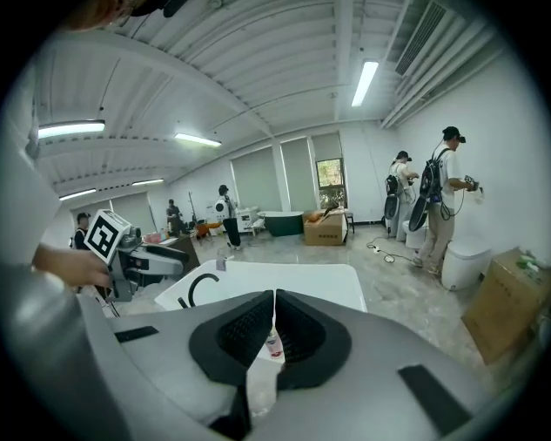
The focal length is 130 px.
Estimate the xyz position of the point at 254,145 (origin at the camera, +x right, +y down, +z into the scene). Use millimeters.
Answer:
(-655, -2346, 3807)

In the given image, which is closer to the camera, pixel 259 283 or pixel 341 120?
pixel 259 283

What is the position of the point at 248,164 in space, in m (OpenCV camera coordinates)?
(-0.883, -1.845, 4.087)

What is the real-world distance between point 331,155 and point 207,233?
508.4cm

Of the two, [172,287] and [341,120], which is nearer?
[172,287]

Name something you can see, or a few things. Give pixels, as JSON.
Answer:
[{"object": "bottle", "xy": [273, 343]}]

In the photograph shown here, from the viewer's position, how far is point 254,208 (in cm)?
409.1

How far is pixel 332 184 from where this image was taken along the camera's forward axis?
3.711m

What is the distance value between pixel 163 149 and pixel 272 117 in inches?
109.12

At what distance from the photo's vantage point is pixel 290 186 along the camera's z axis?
13.055 ft

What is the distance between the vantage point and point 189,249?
6.842 feet

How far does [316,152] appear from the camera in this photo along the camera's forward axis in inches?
138.59

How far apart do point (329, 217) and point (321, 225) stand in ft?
0.714

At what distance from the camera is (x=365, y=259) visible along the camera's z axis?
187.0cm

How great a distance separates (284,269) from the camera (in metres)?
1.104

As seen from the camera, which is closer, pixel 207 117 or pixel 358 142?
pixel 207 117

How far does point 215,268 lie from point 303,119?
3.901 m

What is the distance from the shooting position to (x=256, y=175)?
4125 millimetres
